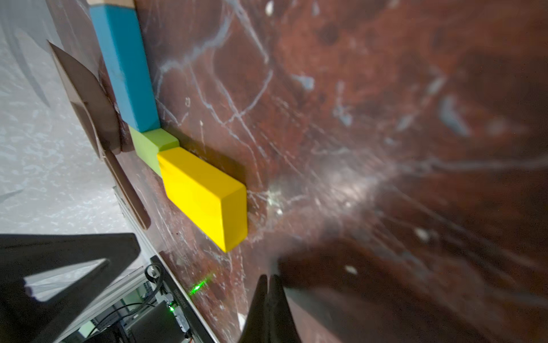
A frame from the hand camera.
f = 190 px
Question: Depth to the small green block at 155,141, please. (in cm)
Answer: About 11.6 cm

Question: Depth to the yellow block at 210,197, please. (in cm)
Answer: About 8.2 cm

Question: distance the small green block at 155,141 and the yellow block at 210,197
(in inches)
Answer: About 2.4 in

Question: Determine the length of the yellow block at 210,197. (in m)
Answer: About 0.064 m

